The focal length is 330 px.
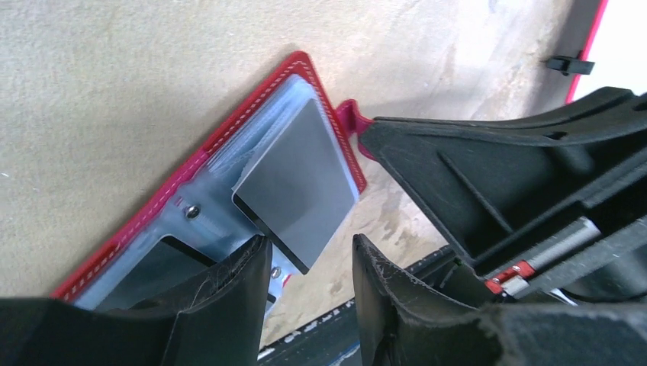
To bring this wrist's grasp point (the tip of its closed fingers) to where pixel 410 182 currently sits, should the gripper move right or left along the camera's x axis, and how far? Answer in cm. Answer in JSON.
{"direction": "right", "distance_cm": 4.8}

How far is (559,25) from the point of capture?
1.121 feet

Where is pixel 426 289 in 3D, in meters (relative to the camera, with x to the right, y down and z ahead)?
(0.026, 0.027, 0.086)

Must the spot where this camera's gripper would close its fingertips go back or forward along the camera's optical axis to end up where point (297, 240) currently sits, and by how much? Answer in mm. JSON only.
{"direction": "forward", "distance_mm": 21}

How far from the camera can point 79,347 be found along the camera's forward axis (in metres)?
0.04

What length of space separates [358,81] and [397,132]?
4.0cm

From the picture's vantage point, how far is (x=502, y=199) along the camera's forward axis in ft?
0.50

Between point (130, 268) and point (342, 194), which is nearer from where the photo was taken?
point (130, 268)

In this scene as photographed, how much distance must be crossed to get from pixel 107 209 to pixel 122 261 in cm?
2.0

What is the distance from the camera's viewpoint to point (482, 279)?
0.15 metres

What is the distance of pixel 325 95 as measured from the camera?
6.16 inches

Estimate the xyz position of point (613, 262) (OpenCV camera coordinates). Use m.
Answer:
(0.123, 0.033, 0.140)

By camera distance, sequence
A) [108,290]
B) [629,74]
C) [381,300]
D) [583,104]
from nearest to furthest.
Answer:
[381,300]
[108,290]
[583,104]
[629,74]

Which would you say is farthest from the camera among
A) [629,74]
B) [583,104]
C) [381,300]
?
[629,74]

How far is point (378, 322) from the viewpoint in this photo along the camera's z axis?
0.08 meters

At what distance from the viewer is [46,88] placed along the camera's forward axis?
8.9cm

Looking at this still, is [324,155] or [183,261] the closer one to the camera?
[183,261]

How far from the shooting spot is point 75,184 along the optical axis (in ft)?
0.34

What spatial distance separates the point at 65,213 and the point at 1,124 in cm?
3.1

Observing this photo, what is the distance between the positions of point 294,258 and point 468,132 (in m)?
0.10

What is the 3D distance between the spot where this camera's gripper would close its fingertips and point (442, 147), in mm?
74

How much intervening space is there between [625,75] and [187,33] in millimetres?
440

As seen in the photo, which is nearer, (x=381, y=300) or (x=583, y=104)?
(x=381, y=300)

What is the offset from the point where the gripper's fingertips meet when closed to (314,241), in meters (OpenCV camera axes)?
(0.000, 0.005, 0.031)

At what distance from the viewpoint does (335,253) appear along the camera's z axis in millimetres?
227

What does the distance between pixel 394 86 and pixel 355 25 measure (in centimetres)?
5.1

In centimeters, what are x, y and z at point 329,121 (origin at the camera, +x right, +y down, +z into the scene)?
(0.1, -3.2, 16.3)
